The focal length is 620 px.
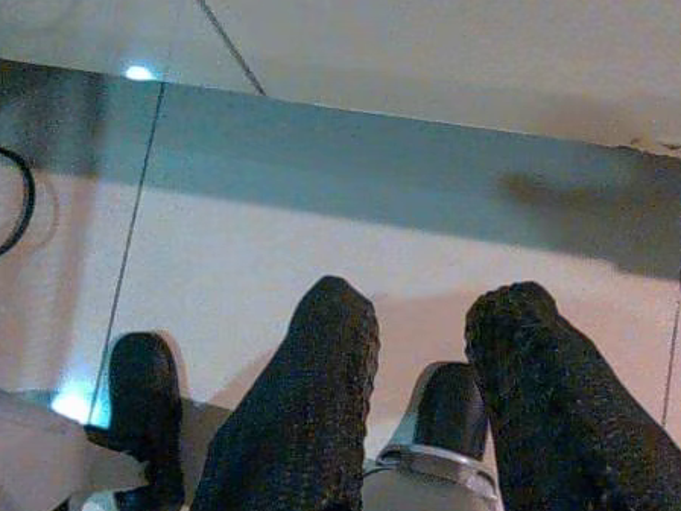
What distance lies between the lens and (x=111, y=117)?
0.690m

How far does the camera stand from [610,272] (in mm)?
583

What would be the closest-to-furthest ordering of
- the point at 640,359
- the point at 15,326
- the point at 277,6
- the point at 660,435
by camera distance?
the point at 660,435
the point at 277,6
the point at 640,359
the point at 15,326

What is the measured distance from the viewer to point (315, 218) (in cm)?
64.2

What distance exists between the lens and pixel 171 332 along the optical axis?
0.659 meters

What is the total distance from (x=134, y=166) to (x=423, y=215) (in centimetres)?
31.5

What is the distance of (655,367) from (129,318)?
0.533 metres

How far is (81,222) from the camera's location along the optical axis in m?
0.683

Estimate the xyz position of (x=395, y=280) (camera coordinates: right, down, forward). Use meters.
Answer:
(0.056, 0.025, 0.619)

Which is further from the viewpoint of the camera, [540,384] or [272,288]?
[272,288]

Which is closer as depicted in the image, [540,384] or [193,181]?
[540,384]

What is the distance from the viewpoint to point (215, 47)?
0.462 m

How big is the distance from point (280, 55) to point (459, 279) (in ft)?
0.924

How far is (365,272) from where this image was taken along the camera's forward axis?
0.626m

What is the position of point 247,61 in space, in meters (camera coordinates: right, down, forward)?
(-0.071, -0.148, 0.478)

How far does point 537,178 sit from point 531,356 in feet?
1.844

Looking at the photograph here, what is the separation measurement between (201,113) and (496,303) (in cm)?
62.1

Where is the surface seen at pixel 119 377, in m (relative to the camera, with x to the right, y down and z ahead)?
(-0.222, 0.124, 0.640)

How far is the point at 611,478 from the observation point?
5.9cm

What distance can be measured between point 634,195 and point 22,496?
0.562 m

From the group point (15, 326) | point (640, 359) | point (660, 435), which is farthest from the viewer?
point (15, 326)

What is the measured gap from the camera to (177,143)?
67.5 cm

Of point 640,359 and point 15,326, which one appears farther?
point 15,326
